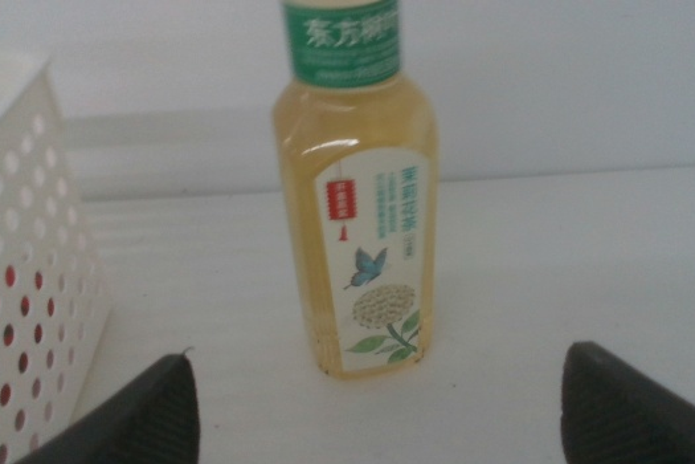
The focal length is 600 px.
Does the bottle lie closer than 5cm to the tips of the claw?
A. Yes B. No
B

